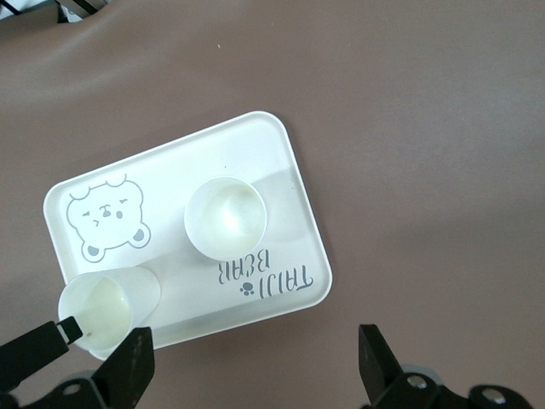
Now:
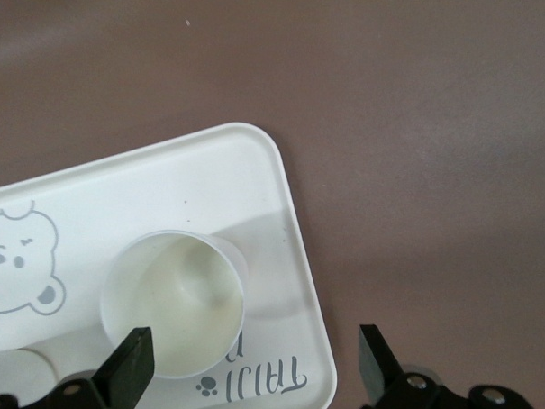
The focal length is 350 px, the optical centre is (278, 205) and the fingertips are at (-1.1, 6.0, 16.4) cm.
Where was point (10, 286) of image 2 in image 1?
[115, 231]
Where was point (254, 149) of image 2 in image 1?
[268, 128]
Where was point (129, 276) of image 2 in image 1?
[198, 207]
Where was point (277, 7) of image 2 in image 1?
[278, 30]
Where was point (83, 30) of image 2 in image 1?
[151, 57]
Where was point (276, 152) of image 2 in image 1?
[283, 129]
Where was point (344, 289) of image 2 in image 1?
[334, 219]
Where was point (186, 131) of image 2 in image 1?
[223, 120]
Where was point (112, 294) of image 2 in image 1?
[190, 216]
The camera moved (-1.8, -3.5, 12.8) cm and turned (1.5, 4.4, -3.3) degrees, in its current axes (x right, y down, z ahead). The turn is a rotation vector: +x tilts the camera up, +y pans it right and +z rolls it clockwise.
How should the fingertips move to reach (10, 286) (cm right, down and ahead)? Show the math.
In image 1: (115, 231)
Lens distortion: small
Without the rotation = (115, 231) rotated by (-1.5, -4.4, 3.3) degrees = (79, 231)
Disparity in x = 79 - 10 = 69 px
Pixels from centre = 79 - 278 = -199 px
Depth = (focal length * move right - pixels from centre * move ahead) / disparity = (350 * (-1.8) - (-199) * 12.8) / 69 = (-630 - (-2547.2)) / 69 = 1917.2 / 69 = 27.8 cm
Right of the camera ≈ -21.6 cm
Down from the camera ≈ 6.6 cm
From the fingertips = (right, down, depth) - fingertips = (-21.6, 6.6, 27.8) - (-1.1, 6.0, 16.4) = (-20.5, 0.6, 11.4) cm
If I closed now, would that point be between the fingertips? no
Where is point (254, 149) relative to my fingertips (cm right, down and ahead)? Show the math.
In image 1: (268, 128)
Lens distortion: small
Without the rotation = (268, 128) rotated by (-1.5, -4.4, 3.3) degrees = (245, 136)
Disparity in y = 136 - 149 = -13 px
Pixels from centre = 136 - 205 = -69 px
Depth = (focal length * move down - pixels from centre * move ahead) / disparity = (350 * (-3.5) - (-69) * 12.8) / (-13) = (-1225 - (-883.2)) / (-13) = -341.8 / (-13) = 26.3 cm
Right of the camera = (x - centre x) * depth / focal length = (254 - 278) * 26.3 / 350 = -1.8 cm
Down from the camera = (y - centre y) * depth / focal length = (149 - 205) * 26.3 / 350 = -4.2 cm
From the fingertips = (right, down, depth) - fingertips = (-1.8, -4.2, 26.3) - (-1.1, 6.0, 16.4) = (-0.7, -10.2, 9.9) cm
If I closed now, would that point be between the fingertips? no
